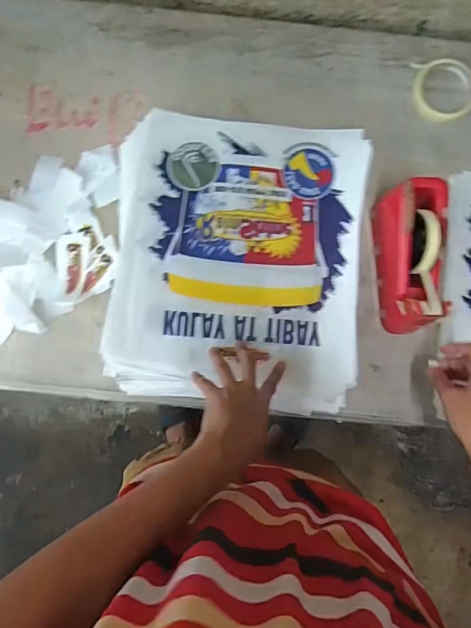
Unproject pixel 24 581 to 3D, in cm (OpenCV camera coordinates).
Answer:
(-15.9, 20.2, 31.2)

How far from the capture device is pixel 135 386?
0.602 m

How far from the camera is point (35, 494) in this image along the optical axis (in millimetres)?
1344

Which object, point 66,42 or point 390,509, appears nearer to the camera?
point 66,42

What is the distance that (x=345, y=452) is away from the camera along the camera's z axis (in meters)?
1.369

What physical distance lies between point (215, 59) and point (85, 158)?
0.265 metres

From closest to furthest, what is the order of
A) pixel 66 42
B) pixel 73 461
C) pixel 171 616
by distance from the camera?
1. pixel 171 616
2. pixel 66 42
3. pixel 73 461

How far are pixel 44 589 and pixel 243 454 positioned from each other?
217 millimetres

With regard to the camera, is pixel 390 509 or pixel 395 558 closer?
pixel 395 558

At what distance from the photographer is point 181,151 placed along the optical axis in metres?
0.608

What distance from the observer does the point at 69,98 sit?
0.655 metres

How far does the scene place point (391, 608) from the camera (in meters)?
0.334

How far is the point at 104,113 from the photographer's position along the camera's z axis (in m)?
0.654

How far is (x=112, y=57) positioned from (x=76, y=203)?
9.84 inches

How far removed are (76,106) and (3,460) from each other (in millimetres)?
1213

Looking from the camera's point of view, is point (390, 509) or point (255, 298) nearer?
point (255, 298)

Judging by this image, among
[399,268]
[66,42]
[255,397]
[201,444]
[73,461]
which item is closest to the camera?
[201,444]

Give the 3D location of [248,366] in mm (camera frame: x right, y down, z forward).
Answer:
(17, 67, 525)

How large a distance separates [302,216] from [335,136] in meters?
0.129

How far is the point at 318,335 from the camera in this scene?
22.97 inches

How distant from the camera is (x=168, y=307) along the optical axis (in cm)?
58.2

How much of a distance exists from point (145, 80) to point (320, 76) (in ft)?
0.915

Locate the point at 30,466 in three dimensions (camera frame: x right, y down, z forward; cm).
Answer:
(-67.7, 50.5, 136.6)
